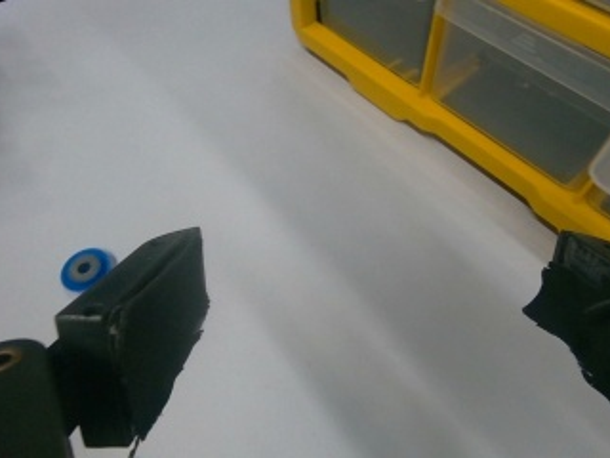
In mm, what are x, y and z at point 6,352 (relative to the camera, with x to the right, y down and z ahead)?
(-45, 18, 65)

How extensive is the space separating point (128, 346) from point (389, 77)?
280 mm

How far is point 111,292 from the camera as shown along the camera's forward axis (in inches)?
2.73

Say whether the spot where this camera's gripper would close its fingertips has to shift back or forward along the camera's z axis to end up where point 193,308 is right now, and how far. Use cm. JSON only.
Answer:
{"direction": "back", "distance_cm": 2.4}

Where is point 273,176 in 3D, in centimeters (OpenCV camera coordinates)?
(-2.1, -3.7, 29.1)

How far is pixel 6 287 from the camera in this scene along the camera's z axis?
0.26m

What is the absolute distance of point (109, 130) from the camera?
1.076 ft

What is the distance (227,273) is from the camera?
10.03 inches

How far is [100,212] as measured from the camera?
0.29 m

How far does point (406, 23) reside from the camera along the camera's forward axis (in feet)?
0.85

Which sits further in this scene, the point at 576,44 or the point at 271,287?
the point at 271,287

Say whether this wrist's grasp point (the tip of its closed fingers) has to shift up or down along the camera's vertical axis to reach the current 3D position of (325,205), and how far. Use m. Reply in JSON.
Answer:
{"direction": "up", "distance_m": 0.022}

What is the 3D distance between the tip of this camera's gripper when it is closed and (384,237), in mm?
150

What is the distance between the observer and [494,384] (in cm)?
20.7

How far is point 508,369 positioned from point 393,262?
8.4cm

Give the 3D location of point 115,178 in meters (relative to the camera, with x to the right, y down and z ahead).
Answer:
(-0.134, -0.036, 0.302)

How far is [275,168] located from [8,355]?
238 millimetres

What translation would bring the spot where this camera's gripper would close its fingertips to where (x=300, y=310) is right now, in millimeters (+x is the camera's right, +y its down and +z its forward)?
(-19, 40, 127)

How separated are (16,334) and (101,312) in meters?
0.23

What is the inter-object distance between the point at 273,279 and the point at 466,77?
17.0 centimetres

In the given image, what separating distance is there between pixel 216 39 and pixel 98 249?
22.1cm

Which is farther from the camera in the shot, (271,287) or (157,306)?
(271,287)

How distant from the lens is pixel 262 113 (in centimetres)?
32.5

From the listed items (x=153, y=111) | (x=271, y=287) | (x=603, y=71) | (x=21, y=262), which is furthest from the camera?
(x=153, y=111)

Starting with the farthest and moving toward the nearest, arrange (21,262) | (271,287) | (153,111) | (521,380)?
(153,111) > (21,262) > (271,287) > (521,380)

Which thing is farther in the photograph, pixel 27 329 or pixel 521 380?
pixel 27 329

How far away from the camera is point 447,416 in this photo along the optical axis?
0.20 metres
